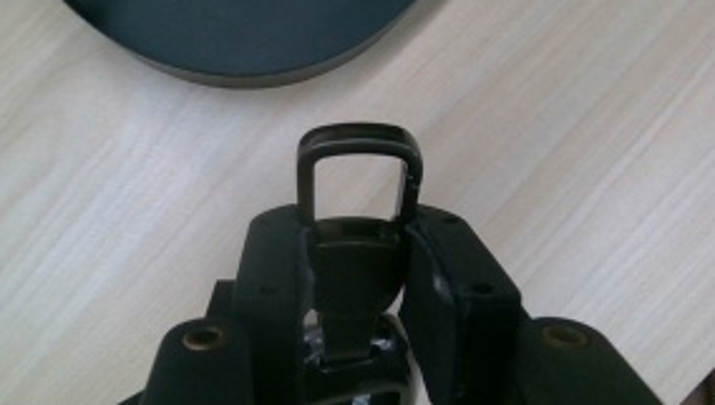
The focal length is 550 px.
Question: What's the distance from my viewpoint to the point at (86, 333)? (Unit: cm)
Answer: 19.1 centimeters

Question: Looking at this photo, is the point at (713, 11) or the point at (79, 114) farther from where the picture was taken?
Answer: the point at (713, 11)

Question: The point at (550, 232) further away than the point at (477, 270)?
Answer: yes

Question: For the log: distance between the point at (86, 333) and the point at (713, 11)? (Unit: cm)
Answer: 26.3 centimeters

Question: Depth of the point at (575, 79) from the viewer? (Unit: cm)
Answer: 21.3 centimeters

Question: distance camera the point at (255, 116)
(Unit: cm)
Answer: 19.6 centimeters

